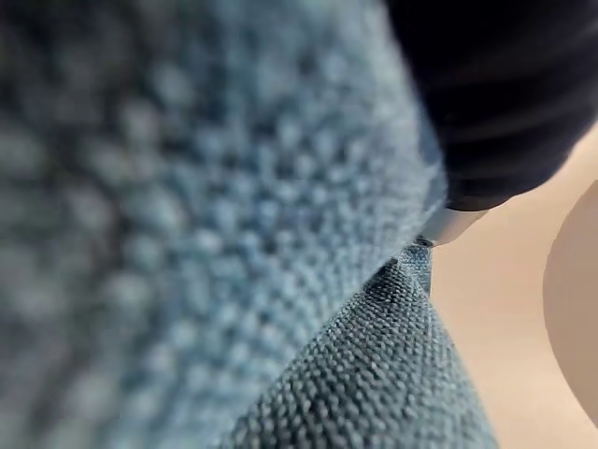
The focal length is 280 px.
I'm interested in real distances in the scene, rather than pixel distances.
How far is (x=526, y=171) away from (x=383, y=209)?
42 mm

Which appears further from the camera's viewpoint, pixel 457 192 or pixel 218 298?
pixel 457 192

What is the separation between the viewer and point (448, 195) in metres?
0.087

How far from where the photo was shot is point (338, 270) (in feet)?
0.233

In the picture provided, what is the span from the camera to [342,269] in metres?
0.072

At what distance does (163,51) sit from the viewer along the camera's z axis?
46 millimetres

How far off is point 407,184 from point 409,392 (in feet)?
0.161

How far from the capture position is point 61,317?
45 mm

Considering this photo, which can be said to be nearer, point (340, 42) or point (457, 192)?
point (340, 42)

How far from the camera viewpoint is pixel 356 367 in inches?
2.56

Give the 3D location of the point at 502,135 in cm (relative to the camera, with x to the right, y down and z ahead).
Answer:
(4.8, -2.4, 6.9)

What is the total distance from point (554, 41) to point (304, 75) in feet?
0.158

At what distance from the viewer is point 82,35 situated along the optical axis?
43 millimetres

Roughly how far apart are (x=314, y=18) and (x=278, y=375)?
71 millimetres

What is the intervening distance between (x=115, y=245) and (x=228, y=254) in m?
0.018

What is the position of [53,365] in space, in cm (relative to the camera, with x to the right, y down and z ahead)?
(-4.0, 2.1, 4.4)

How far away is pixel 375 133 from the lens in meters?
0.064

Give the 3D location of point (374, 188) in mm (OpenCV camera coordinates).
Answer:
(17, -11, 70)

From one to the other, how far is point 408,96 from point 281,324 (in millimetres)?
59

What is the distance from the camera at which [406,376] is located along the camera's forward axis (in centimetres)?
6.3
